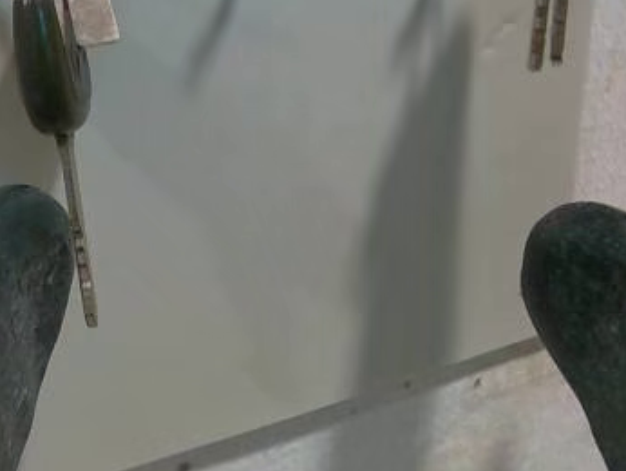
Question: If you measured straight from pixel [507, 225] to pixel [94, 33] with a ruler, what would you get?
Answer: 164 millimetres

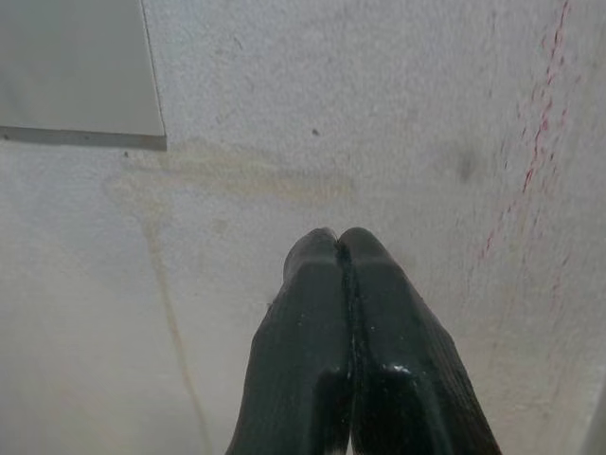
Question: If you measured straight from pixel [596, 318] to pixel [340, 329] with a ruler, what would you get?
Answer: 202 millimetres

